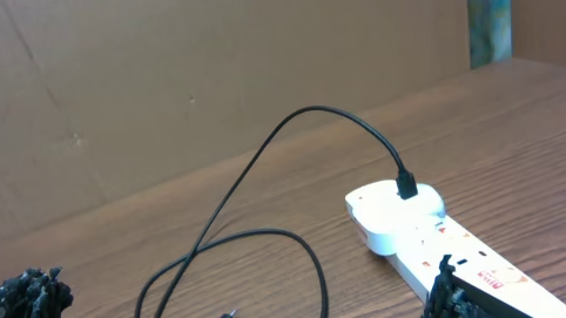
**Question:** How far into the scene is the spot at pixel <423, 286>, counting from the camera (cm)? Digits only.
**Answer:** 29.1

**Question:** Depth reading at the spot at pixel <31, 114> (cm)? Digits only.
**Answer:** 53.9

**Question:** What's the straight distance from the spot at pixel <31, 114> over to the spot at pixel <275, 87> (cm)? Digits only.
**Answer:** 37.9

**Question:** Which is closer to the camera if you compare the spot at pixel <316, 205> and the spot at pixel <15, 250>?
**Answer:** spot at pixel <316, 205>

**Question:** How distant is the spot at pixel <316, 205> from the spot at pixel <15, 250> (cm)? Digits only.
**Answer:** 47.2

